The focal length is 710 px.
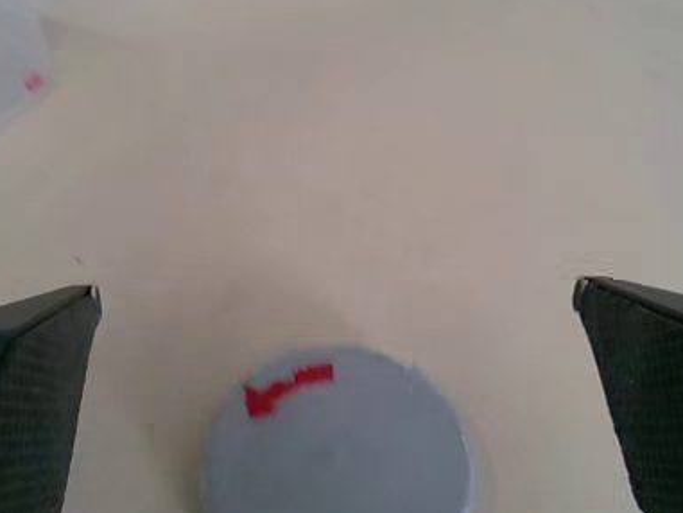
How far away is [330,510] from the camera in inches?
5.11

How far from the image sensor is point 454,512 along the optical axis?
12.8cm

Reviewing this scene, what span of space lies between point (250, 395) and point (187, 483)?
21 mm

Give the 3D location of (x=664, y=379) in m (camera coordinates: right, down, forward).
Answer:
(0.037, 0.014, 0.084)

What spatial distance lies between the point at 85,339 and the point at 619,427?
72mm

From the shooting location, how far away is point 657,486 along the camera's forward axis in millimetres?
85

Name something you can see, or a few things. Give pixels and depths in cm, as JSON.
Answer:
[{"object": "silver lid", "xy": [337, 508], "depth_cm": 13.0}]

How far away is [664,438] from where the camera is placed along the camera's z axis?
3.29 inches

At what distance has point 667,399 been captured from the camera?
0.271 feet

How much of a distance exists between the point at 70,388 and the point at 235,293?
0.274 feet

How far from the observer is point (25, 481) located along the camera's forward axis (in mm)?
72

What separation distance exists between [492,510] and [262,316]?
0.066m

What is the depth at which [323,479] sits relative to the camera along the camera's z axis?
133 mm

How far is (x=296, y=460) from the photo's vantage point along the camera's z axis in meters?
0.136

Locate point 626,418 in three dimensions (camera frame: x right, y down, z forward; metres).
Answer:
(0.036, 0.021, 0.093)
